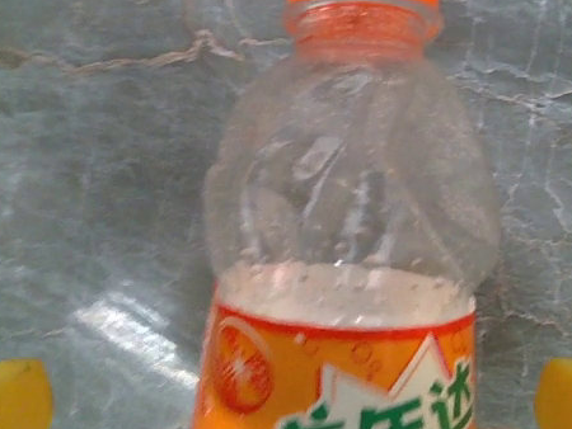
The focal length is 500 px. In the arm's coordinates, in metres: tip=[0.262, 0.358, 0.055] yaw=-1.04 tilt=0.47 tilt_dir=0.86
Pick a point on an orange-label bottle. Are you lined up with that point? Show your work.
Orange-label bottle: at (327, 415)
Going straight down, the gripper lands at: (293, 381)
Gap right in the picture ≈ 0.008 m
Gap up in the picture ≈ 0.004 m
Picture right, in the arm's axes = (cos(yaw), sin(yaw)) = (cos(-1.04), sin(-1.04)) = (0.506, -0.862)
Picture up, in the arm's axes = (-sin(yaw), cos(yaw)) = (0.862, 0.506)
Move = gap right × picture right + gap up × picture up = 0.008 × (0.506, -0.862) + 0.004 × (0.862, 0.506) = (0.007, -0.005) m
Target = tip + move = (0.262, 0.358) + (0.007, -0.005) = (0.269, 0.353) m
Distance to move = √(0.007² + (-0.005)²) = 0.009 m
Lined up (within 0.02 m)? 0.009 < 0.02, so yes
